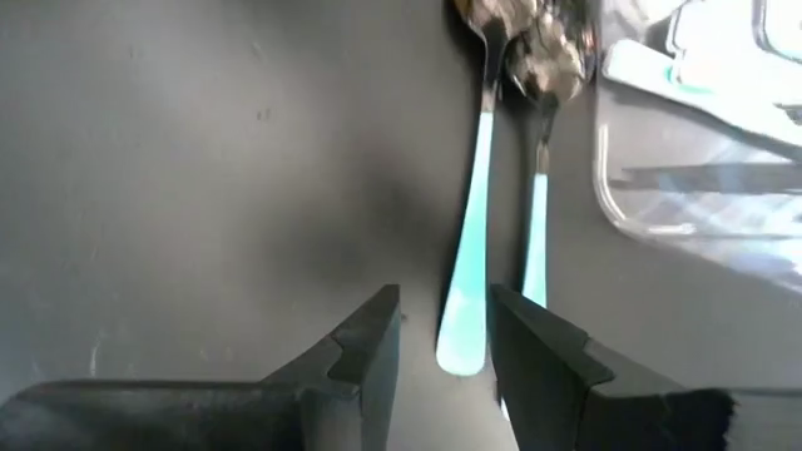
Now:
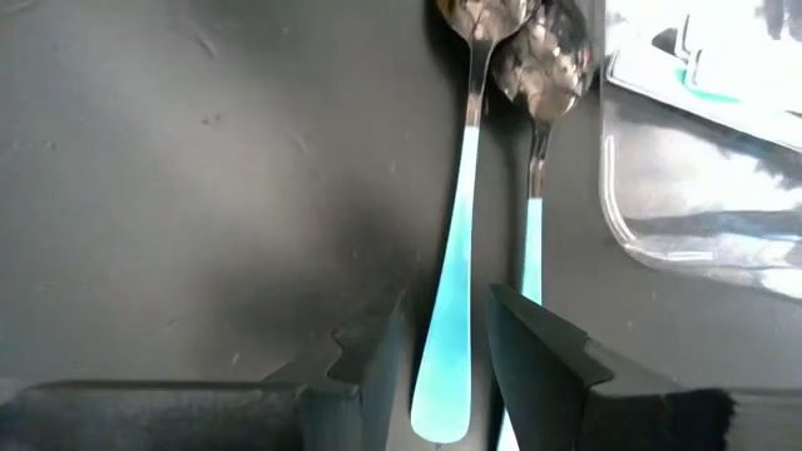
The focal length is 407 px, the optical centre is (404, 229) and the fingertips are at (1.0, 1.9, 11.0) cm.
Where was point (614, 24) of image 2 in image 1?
[611, 21]
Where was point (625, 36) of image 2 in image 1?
[620, 35]
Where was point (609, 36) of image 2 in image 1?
[606, 31]
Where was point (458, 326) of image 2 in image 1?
[475, 279]
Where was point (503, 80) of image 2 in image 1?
[514, 70]
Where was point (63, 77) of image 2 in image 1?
[138, 82]
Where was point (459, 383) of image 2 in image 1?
[476, 327]
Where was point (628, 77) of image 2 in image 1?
[619, 75]
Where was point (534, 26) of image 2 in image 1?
[543, 15]
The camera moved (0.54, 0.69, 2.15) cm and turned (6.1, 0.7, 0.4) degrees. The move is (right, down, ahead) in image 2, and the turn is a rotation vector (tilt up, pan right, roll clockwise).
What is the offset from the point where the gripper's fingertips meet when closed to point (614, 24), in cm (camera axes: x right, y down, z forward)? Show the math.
Match in image 1: (611, 21)
Lens distortion: small
Corrected for the turn = (611, 21) rotated by (-6.1, -0.7, -0.4) degrees = (594, 73)
Disparity in y = 73 − 24 = 49 px
Pixels from centre = 73 − 229 = -156 px
Depth = (focal length × move down − pixels from centre × move ahead) ÷ disparity = (407 × 0.69 − (-156) × 2.15) ÷ 49 = (280.83 − (-335.4)) ÷ 49 = 616.23 ÷ 49 = 12.6 cm
Right of the camera = (x − centre x) × depth ÷ focal length = (614 − 404) × 12.6 ÷ 407 = 6.5 cm
Down from the camera = (y − centre y) × depth ÷ focal length = (24 − 229) × 12.6 ÷ 407 = -6.3 cm
Offset = (right, down, depth) − fingertips = (6.5, -6.3, 12.6) − (1.0, 1.9, 11.0) = (5.5, -8.2, 1.6) cm
Would closing now pinch that exact spot? no
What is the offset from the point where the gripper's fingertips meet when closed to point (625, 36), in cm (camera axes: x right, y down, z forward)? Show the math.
Match in image 1: (620, 35)
Lens distortion: small
Corrected for the turn = (620, 35) rotated by (-6.1, -0.7, -0.4) degrees = (603, 85)
Disparity in y = 85 − 36 = 49 px
Pixels from centre = 85 − 229 = -144 px
Depth = (focal length × move down − pixels from centre × move ahead) ÷ disparity = (407 × 0.69 − (-144) × 2.15) ÷ 49 = (280.83 − (-309.6)) ÷ 49 = 590.43 ÷ 49 = 12.0 cm
Right of the camera = (x − centre x) × depth ÷ focal length = (625 − 404) × 12.0 ÷ 407 = 6.5 cm
Down from the camera = (y − centre y) × depth ÷ focal length = (36 − 229) × 12.0 ÷ 407 = -5.7 cm
Offset = (right, down, depth) − fingertips = (6.5, -5.7, 12.0) − (1.0, 1.9, 11.0) = (5.5, -7.6, 1.0) cm
Would closing now pinch that exact spot? no
